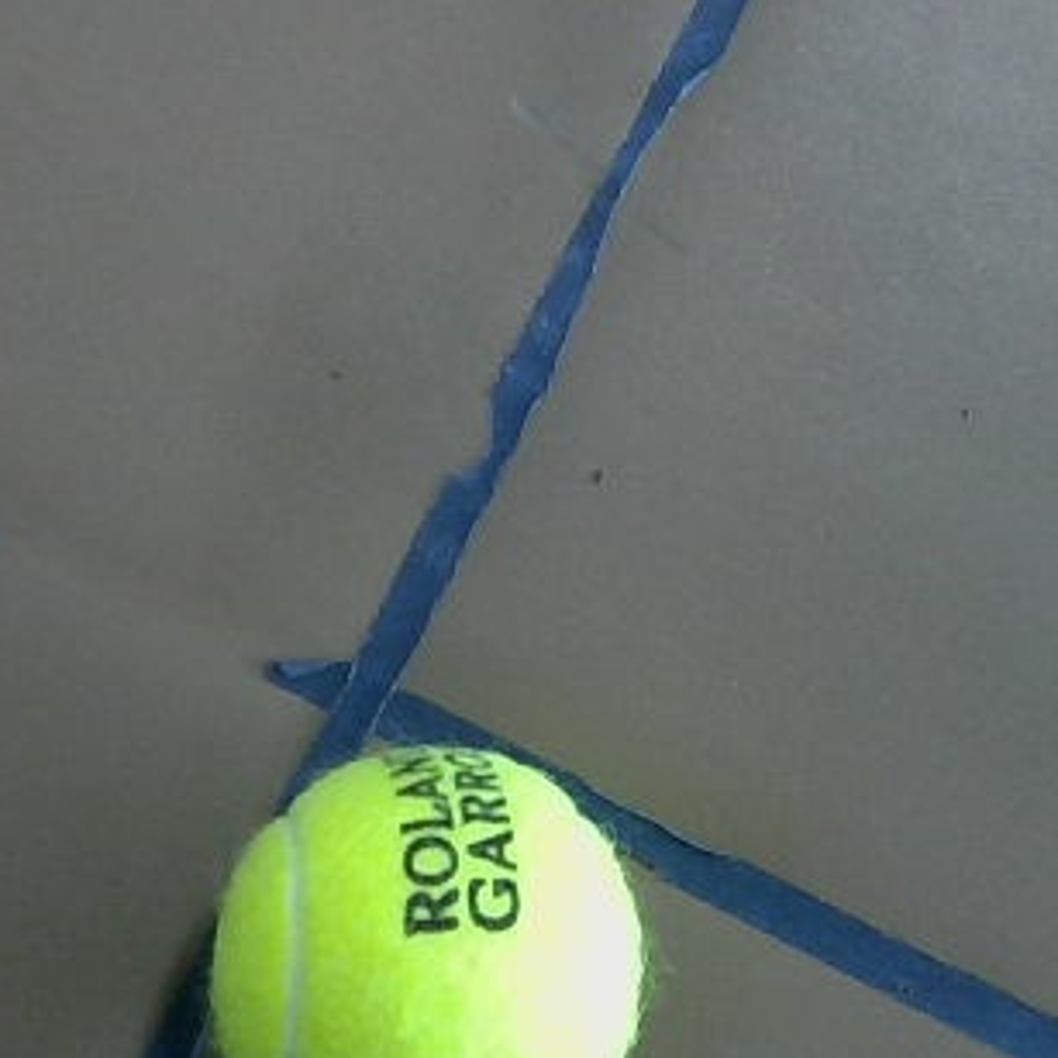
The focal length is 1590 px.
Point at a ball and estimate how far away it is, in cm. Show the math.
Location: (429, 925)
Opposite edges: (211, 971), (639, 971)
Apparent size = 639 − 211 = 428 px
Physical size ≈ 6.6 cm
Distance from the camera = focal length × physical size / apparent size = 1590 × 6.6 / 428 = 24.5 cm
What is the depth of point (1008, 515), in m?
0.315
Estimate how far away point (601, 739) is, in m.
0.303
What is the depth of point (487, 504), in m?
0.312
